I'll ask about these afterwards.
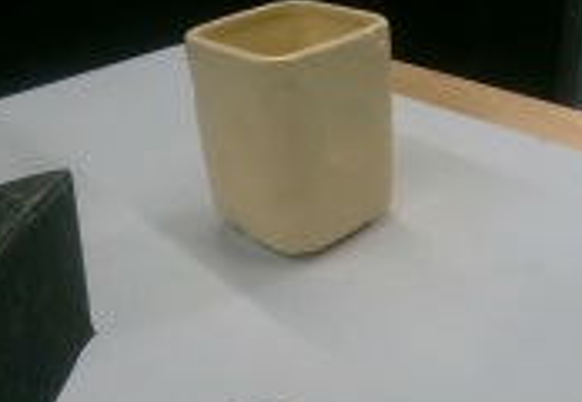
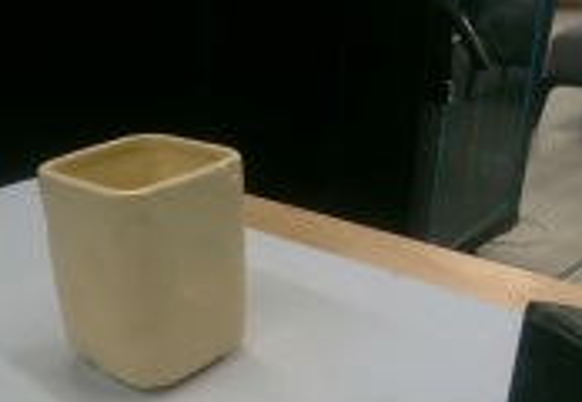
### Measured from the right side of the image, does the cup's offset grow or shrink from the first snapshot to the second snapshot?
Grow.

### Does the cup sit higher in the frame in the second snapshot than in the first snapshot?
No.

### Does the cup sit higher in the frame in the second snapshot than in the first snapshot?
No.

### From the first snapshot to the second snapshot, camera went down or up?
Up.

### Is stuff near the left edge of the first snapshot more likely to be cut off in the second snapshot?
Yes.

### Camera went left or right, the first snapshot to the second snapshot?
Right.

